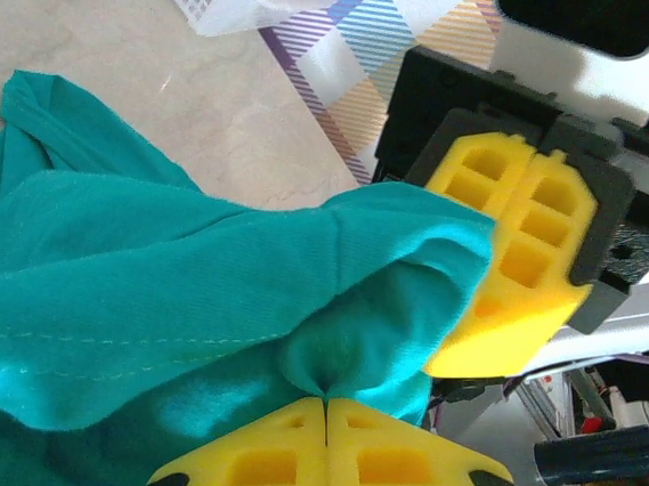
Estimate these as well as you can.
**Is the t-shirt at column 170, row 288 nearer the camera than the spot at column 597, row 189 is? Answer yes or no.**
yes

